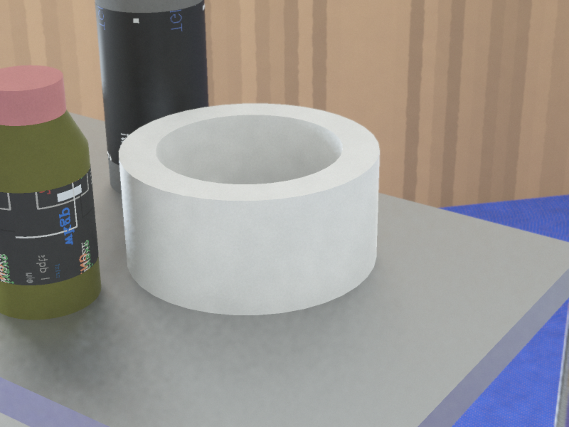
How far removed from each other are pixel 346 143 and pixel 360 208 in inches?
1.42

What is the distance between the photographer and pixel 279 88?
12.436 feet

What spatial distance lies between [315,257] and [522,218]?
372.1cm

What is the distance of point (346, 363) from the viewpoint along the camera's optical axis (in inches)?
15.21

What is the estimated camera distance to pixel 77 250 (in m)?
0.41

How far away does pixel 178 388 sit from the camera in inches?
14.69

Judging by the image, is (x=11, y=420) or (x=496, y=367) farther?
(x=11, y=420)

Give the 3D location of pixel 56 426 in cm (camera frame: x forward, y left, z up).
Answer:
(37.1, 7.8, -7.2)

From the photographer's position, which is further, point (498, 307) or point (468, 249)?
point (468, 249)

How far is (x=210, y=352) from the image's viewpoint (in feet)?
1.29

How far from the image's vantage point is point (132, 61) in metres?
0.49

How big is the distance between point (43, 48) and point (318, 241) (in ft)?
10.80

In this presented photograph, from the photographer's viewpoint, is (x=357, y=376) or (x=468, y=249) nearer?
(x=357, y=376)

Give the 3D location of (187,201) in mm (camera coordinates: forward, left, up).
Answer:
(402, 36, 5)

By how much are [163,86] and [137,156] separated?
6.5 cm

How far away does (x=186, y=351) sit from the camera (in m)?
0.39

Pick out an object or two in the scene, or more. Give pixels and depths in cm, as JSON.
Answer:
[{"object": "bottle", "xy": [44, 200], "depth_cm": 39.6}]

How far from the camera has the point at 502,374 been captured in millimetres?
3107
